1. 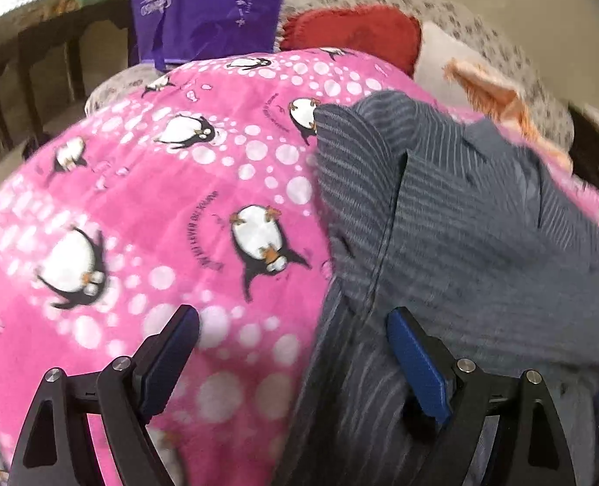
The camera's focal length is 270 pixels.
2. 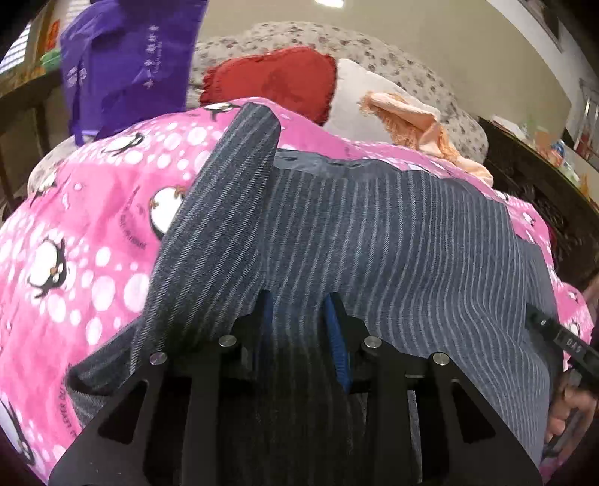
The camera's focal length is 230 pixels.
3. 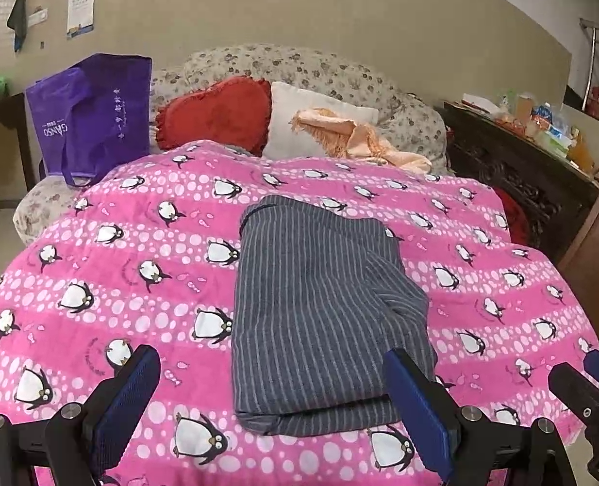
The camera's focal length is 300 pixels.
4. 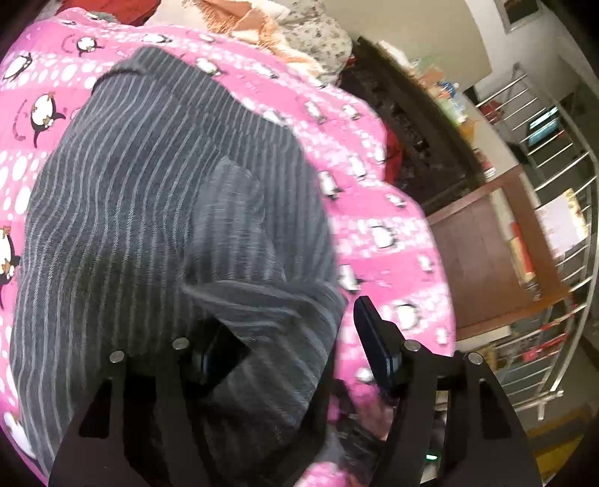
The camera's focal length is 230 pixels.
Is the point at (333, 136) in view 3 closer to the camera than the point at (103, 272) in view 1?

no

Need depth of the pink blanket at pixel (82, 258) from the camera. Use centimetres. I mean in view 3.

approx. 36.2cm

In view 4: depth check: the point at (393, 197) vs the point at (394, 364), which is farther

the point at (393, 197)

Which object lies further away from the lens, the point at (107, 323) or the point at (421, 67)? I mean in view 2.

the point at (421, 67)

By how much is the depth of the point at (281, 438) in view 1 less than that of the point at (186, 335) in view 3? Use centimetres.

22.1cm

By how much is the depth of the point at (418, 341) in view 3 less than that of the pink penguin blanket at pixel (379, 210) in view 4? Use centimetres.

15.3cm

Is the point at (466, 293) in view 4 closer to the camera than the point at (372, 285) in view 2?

no

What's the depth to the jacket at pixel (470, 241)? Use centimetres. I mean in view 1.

approx. 13.6cm

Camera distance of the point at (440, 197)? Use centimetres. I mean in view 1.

approx. 14.7cm

